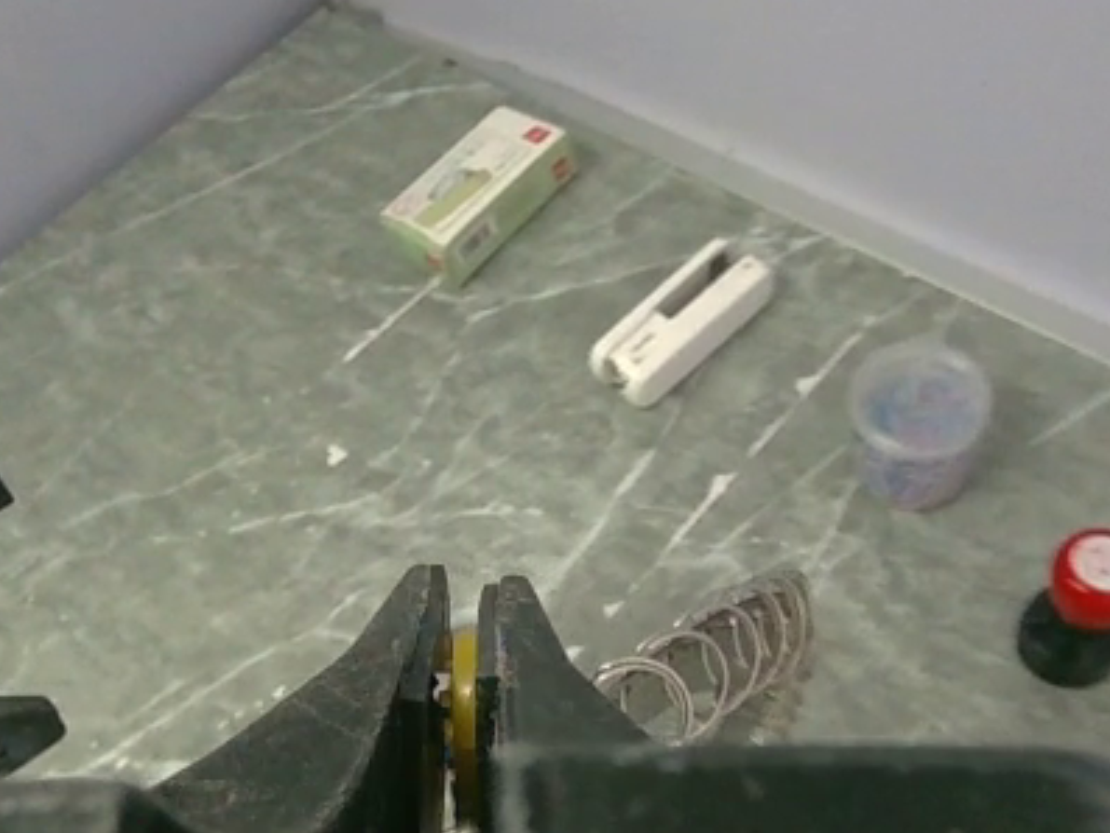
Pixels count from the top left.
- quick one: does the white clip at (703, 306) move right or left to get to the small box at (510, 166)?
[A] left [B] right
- A
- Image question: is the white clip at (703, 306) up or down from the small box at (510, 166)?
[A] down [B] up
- A
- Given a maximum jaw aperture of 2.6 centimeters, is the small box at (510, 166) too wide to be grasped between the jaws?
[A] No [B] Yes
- B
